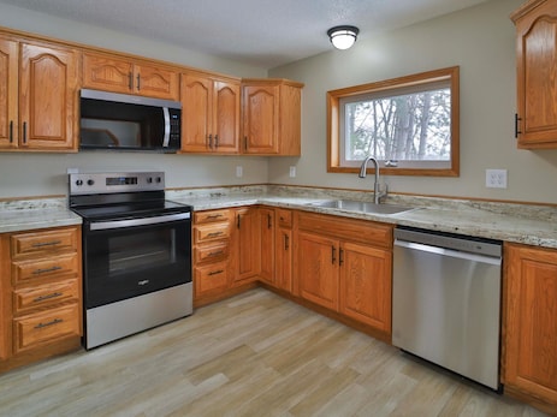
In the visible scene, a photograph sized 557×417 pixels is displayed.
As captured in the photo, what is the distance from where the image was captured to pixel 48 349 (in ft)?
7.93

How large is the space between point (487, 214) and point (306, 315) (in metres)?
1.55

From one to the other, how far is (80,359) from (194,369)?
0.76 meters

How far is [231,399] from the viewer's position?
1.97 m

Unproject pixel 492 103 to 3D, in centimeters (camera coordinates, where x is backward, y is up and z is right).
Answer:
(-240, 70, 144)

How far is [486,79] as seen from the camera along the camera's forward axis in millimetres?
2424

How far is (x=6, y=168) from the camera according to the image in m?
2.68

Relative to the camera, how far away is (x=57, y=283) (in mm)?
2386

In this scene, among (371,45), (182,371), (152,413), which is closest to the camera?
(152,413)

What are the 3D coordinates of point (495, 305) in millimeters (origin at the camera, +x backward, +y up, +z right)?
(-1863, -506, 1127)

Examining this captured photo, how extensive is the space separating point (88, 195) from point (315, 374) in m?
2.16

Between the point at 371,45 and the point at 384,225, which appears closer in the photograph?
the point at 384,225

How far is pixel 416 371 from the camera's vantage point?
2164 millimetres

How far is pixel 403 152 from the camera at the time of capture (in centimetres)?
307

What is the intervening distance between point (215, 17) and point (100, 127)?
1190mm

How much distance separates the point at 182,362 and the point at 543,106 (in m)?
2.49

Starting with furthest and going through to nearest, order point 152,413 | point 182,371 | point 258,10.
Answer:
point 258,10
point 182,371
point 152,413

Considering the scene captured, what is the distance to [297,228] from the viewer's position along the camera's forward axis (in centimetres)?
307

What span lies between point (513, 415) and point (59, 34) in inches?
149

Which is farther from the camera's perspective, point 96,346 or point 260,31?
point 260,31

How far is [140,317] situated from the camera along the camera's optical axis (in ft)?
8.87

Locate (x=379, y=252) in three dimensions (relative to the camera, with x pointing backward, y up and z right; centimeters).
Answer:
(-245, -30, 68)

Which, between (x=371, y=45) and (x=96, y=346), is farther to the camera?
(x=371, y=45)
